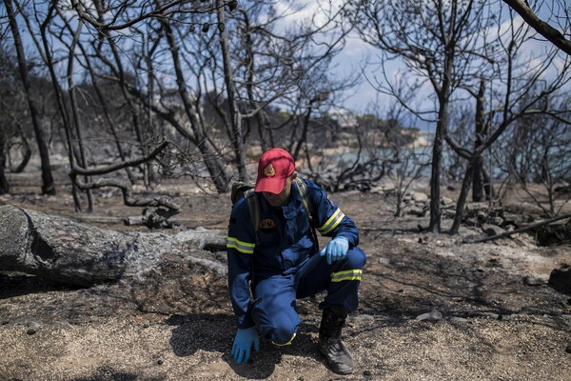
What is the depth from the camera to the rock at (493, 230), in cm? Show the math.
Edges: (482, 229), (505, 231)
Real span across the line of sight: about 29.6 cm
Span in pixels = sqrt((505 - 482)^2 + (231 - 229)^2) = 23 px
Focal length: about 510 px
Distance from the camera = focal length * real span / span in pixels = 510 * 29.6 / 23 = 656.3 cm
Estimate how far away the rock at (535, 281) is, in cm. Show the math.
Edges: (522, 280), (546, 282)
Real span across the line of sight: about 20.6 cm
Span in pixels = sqrt((546 - 522)^2 + (282 - 280)^2) = 24 px
Distance from the camera = focal length * real span / span in pixels = 510 * 20.6 / 24 = 437.8 cm
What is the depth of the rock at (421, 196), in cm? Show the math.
Edges: (411, 196), (428, 198)
Real span across the line of sight: about 33.5 cm
Span in pixels = sqrt((428 - 411)^2 + (198 - 196)^2) = 17 px
Distance from the camera = focal length * real span / span in pixels = 510 * 33.5 / 17 = 1005.0 cm
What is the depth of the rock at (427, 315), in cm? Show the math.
Edges: (415, 317), (442, 315)
Real span across the line of sight: about 18.7 cm
Span in pixels = sqrt((442 - 415)^2 + (317 - 315)^2) = 27 px
Distance from the camera = focal length * real span / span in pixels = 510 * 18.7 / 27 = 353.2 cm
